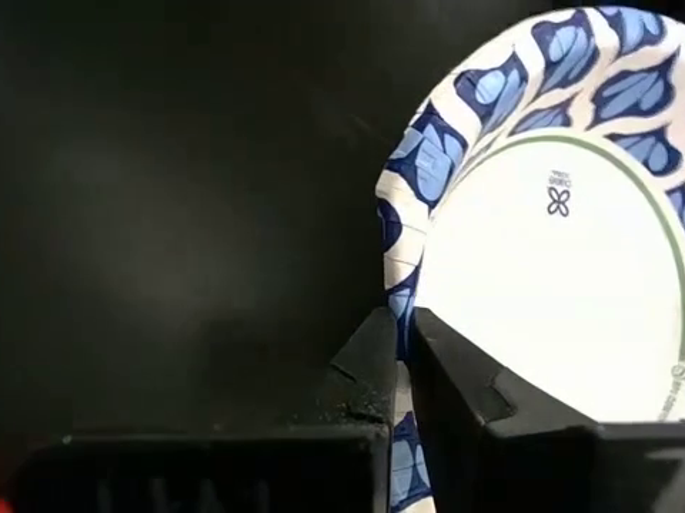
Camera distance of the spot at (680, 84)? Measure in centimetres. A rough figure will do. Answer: roughly 13 centimetres
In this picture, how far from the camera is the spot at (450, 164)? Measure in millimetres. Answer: roughly 100 millimetres
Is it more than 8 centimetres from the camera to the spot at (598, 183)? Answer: yes
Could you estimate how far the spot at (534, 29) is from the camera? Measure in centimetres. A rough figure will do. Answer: roughly 11 centimetres
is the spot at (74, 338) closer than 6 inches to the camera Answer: no
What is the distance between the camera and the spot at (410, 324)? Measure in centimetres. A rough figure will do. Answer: roughly 10 centimetres
